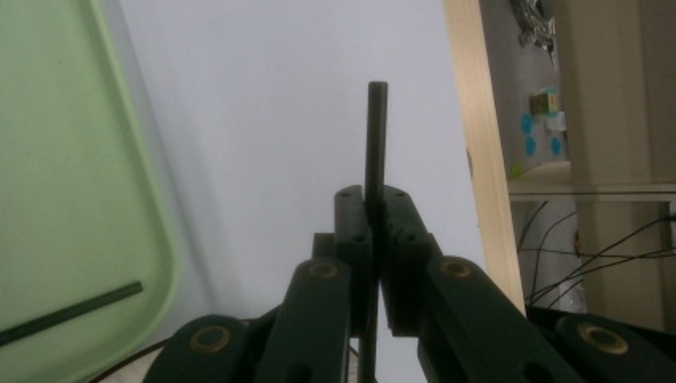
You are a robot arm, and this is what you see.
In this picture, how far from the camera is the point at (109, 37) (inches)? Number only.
5.1
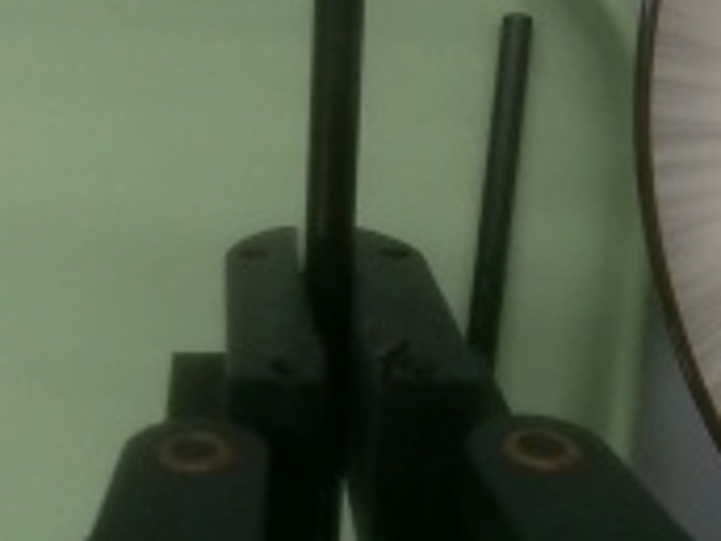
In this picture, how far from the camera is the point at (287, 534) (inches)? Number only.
3.2
